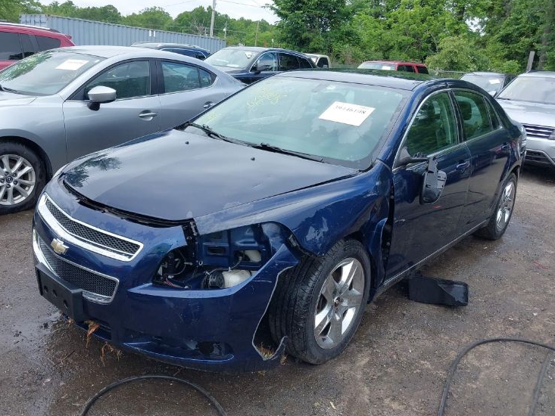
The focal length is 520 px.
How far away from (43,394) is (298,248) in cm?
150

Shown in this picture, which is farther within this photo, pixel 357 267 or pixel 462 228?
pixel 462 228

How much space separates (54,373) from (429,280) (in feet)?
9.15

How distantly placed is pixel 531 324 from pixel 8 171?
15.5 ft

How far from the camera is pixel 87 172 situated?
302 cm

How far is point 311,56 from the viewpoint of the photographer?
1841 cm

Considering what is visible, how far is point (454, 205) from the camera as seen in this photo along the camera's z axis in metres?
4.06

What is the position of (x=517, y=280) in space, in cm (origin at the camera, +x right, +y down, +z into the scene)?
(215, 66, 466)

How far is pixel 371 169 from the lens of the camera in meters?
3.14

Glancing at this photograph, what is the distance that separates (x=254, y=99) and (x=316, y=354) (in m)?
2.12

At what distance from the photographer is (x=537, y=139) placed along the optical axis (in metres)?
8.44

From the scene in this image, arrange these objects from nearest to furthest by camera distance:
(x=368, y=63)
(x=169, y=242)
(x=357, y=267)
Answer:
1. (x=169, y=242)
2. (x=357, y=267)
3. (x=368, y=63)

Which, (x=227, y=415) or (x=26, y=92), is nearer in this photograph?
(x=227, y=415)

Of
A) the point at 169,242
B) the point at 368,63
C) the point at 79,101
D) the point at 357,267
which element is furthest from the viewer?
the point at 368,63

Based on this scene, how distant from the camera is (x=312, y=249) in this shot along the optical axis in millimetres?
2617

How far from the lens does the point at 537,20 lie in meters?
29.3

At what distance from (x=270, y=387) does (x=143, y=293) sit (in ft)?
3.14

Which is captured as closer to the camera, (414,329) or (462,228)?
(414,329)

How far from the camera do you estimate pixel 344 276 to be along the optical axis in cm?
299

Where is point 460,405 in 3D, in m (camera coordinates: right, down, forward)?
(1.01, 1.09, 2.85)

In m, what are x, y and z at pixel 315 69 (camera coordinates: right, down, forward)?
(0.32, -1.15, 4.33)

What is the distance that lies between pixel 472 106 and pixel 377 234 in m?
2.04

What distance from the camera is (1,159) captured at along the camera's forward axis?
480 centimetres
